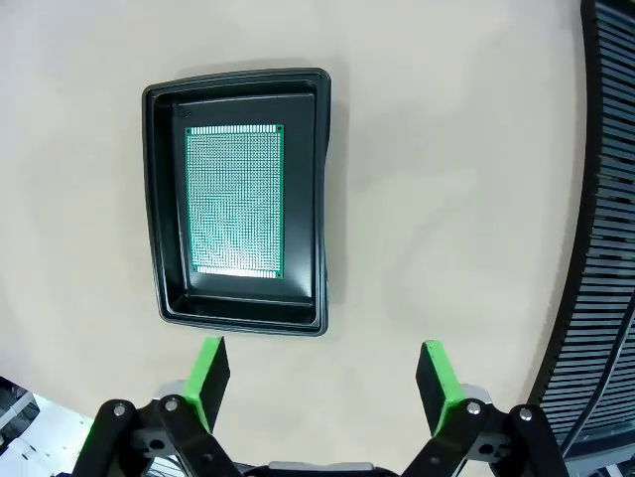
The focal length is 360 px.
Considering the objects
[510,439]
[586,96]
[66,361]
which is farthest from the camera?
[66,361]

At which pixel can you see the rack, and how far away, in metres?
(605, 249), 0.220 metres

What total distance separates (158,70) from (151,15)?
5.4 centimetres

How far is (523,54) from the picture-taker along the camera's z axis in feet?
0.681

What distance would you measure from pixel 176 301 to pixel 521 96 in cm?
32.0

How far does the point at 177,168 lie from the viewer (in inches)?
10.49

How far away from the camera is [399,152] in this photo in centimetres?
24.4

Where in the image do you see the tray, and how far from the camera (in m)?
(318, 200), 0.232 m

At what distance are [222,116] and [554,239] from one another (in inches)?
11.06

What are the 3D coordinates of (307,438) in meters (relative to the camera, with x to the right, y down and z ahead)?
(-0.010, 0.198, 0.333)

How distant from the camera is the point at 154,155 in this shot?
0.789 feet

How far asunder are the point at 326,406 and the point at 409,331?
0.111 metres

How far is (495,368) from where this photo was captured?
0.282 metres

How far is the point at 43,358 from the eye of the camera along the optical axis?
0.370 m

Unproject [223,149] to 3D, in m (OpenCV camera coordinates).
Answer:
(-0.071, -0.075, 0.259)

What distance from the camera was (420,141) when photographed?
0.240m

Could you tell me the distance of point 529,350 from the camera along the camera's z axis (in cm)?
27.3

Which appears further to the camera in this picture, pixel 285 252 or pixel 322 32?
pixel 285 252

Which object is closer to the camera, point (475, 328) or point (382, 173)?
point (382, 173)
